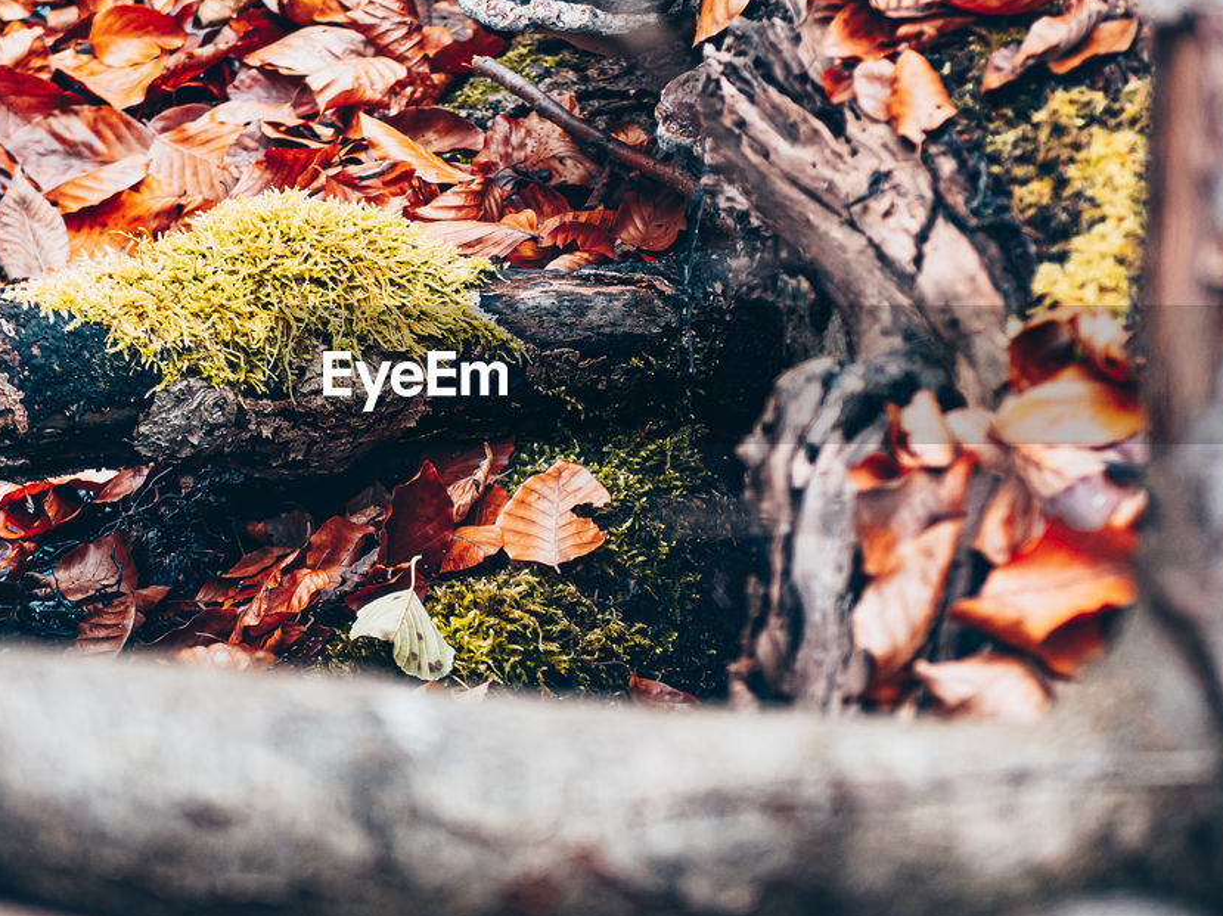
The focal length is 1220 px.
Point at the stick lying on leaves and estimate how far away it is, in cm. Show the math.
Pixel: (584, 129)
Opposite edges: (471, 61), (691, 193)
Apparent size = √((691 - 471)² + (193 - 61)²) = 257 px
Real size ≈ 14.7 cm
Distance from the camera = focal length × real size / apparent size = 1220 × 14.7 / 257 = 69.8 cm
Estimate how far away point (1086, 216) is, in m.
0.450
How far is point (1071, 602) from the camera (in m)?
0.374
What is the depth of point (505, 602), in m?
0.572
